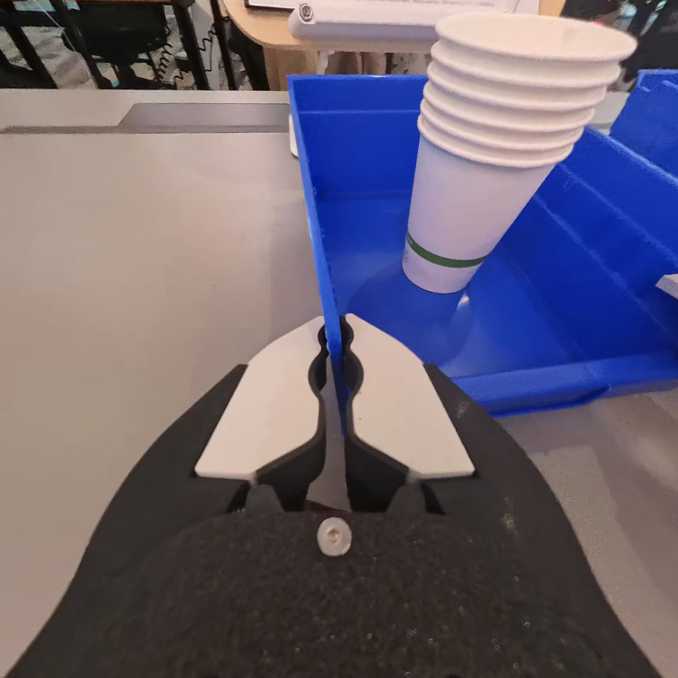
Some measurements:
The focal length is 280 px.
1. How far apart, point to point, are the surface at [27, 391] and the surface at [476, 192]?
310 mm
2. Looking from the camera, how much further away is the surface at [132, 192] than the surface at [13, 492]?
166 mm
3. quick q: the surface at [521, 466] under 38 mm from the cam?
nope
